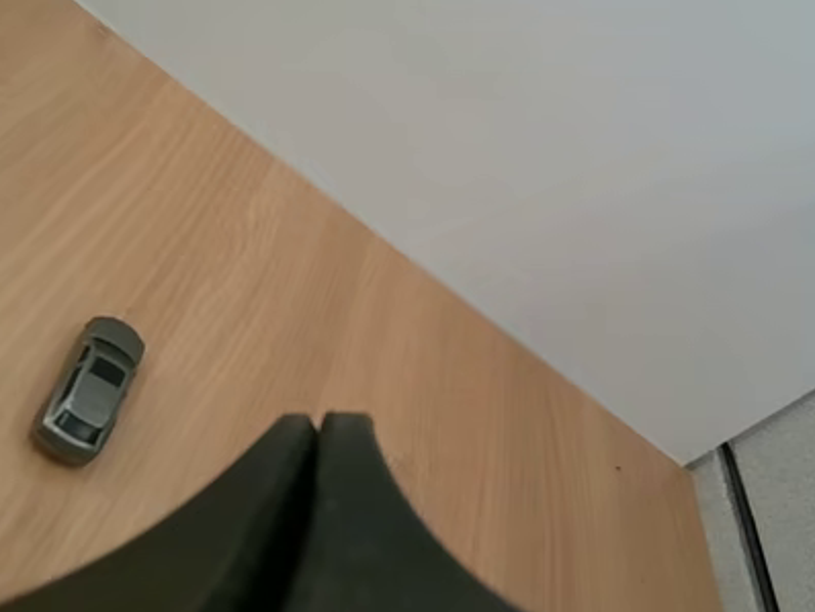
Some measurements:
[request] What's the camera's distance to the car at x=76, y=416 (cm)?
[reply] roughly 29.1 cm
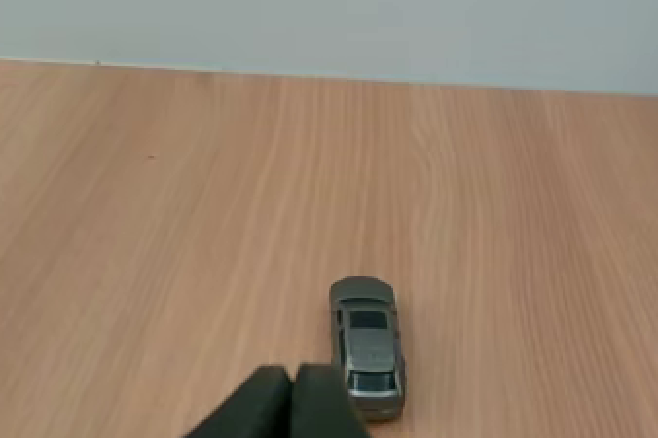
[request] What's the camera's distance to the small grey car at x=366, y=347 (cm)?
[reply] roughly 27.0 cm
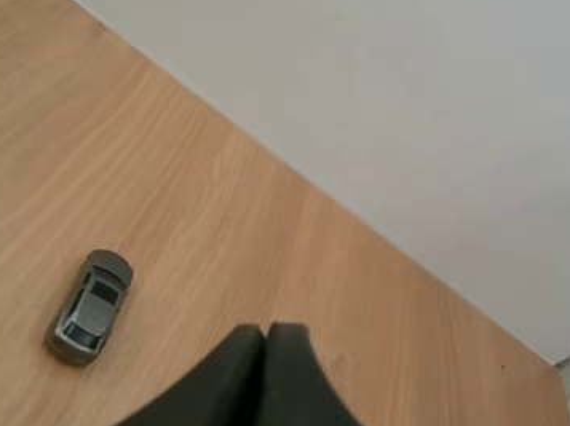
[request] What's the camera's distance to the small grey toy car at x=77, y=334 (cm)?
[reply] roughly 29.0 cm
